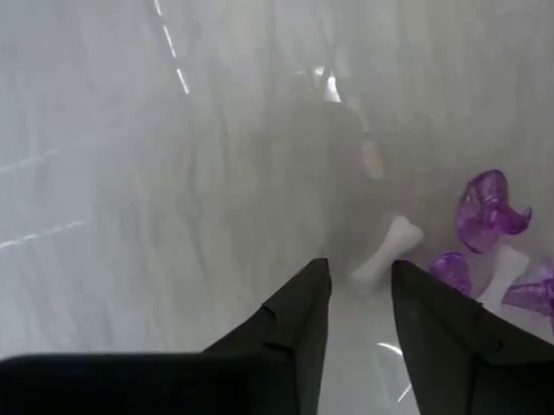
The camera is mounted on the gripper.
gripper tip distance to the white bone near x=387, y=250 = 11 mm
